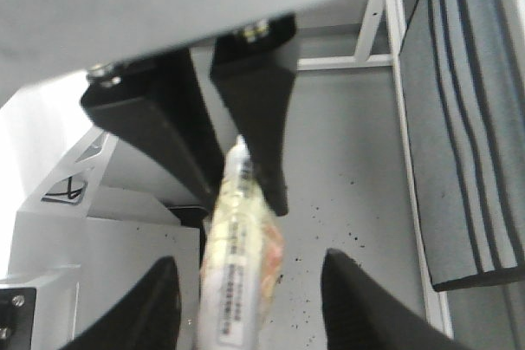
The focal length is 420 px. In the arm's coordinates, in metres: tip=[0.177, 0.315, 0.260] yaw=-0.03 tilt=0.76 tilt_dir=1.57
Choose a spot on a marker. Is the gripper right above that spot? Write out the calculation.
Marker: pixel (235, 265)
Where the gripper would land: (253, 283)
Offset right in the image ≈ -0.004 m
Offset up in the image ≈ 0.003 m
Image right, in the arm's axes = (cos(yaw), sin(yaw)) = (cos(-0.03), sin(-0.03)) = (1.000, -0.030)
Image up, in the arm's axes = (-sin(yaw), cos(yaw)) = (0.030, 1.000)
Move = offset right · image right + offset up · image up = -0.004 · (1.000, -0.030) + 0.003 · (0.030, 1.000) = (-0.004, 0.003) m
Goal = tip + move = (0.177, 0.315) + (-0.004, 0.003) = (0.173, 0.318) m
Length of the move = √((-0.004)² + 0.003²) = 0.005 m
Lined up (within 0.02 m)? 0.005 < 0.02, so yes
